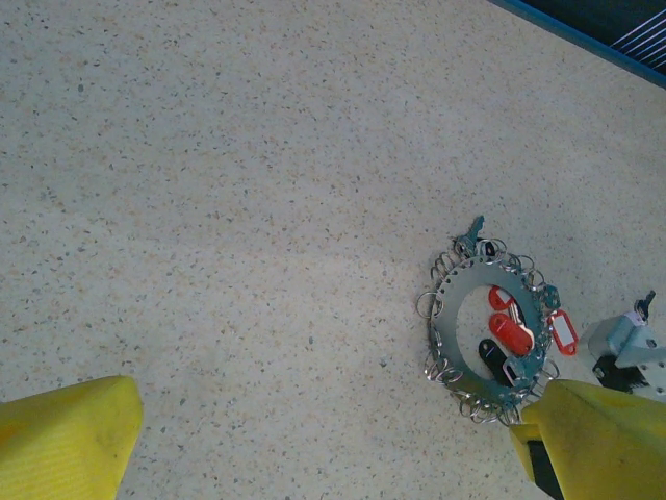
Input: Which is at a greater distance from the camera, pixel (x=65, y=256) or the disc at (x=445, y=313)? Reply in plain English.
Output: Comparing how far pixel (x=65, y=256) and the disc at (x=445, y=313) are from the camera, the farther is the disc at (x=445, y=313).
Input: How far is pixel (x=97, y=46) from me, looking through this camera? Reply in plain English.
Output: The z-distance from the camera to pixel (x=97, y=46) is 10.9 in.
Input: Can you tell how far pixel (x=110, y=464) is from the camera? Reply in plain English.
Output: The z-distance from the camera to pixel (x=110, y=464) is 3.3 in.
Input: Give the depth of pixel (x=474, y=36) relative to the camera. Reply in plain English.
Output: In camera coordinates, pixel (x=474, y=36) has a depth of 18.0 in.
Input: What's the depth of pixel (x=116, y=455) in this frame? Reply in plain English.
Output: The camera's distance to pixel (x=116, y=455) comes out to 3.3 in.
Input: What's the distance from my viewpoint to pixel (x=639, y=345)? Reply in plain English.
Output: From the lens, pixel (x=639, y=345) is about 9.8 in away.
